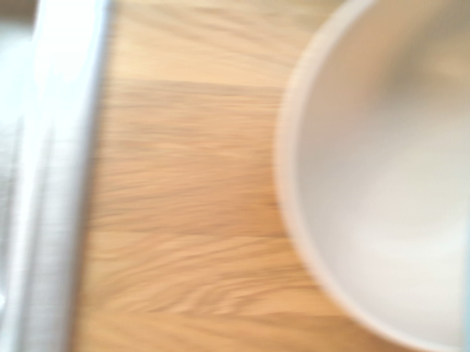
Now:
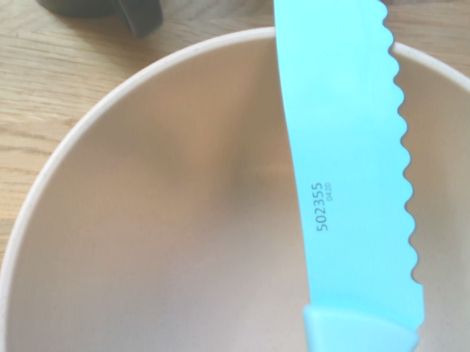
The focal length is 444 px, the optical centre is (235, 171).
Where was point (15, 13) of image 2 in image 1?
out of view
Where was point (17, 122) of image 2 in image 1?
[228, 10]
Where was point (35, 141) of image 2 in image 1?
[241, 28]
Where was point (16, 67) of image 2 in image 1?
out of view
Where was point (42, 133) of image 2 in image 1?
[247, 22]
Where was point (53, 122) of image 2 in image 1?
[255, 14]
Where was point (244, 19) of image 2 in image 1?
out of view
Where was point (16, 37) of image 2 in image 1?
out of view
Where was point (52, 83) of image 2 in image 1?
out of view
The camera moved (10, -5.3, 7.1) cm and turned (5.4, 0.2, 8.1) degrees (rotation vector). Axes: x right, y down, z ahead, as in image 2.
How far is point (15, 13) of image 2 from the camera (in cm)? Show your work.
Same point in image 1: out of view, so can't triangulate
Estimated depth: about 26.1 cm
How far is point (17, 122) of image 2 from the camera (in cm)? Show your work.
Same point in image 1: (228, 10)
Lens distortion: small
Corrected for the turn = (228, 10) rotated by (-5.4, -0.2, -8.1) degrees = (208, 58)
Parallax in x = 208 - 17 = 191 px
Pixels from centre = 208 - 235 = -27 px
Depth = (focal length * move right - pixels from centre * move ahead) / parallax = (444 * 10 - (-27) * 7.1) / 191 = (4440 - (-191.7)) / 191 = 4631.7 / 191 = 24.2 cm
